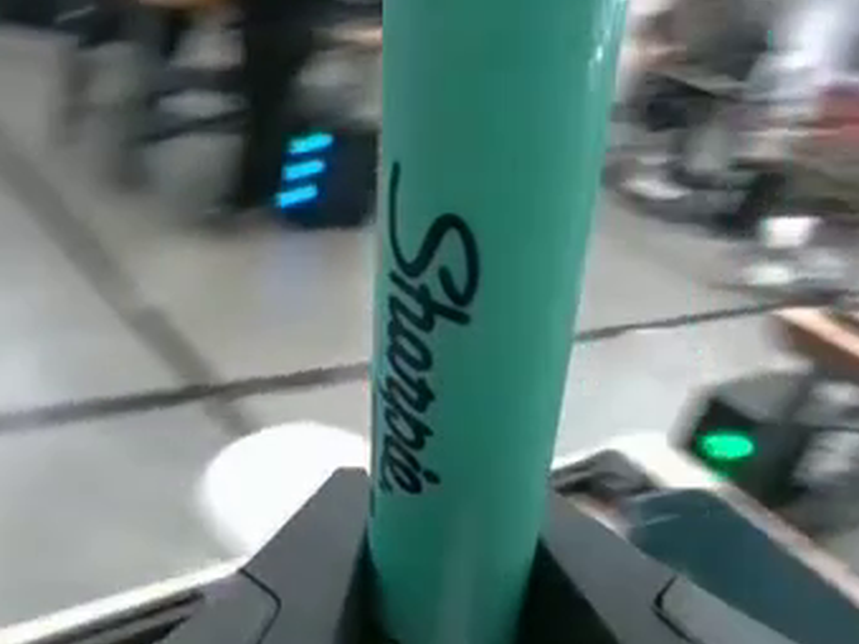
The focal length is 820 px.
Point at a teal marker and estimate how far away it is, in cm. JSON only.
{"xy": [470, 290], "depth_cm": 6.4}
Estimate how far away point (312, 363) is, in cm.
251.4
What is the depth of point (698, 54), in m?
4.22
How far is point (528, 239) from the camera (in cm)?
6.2
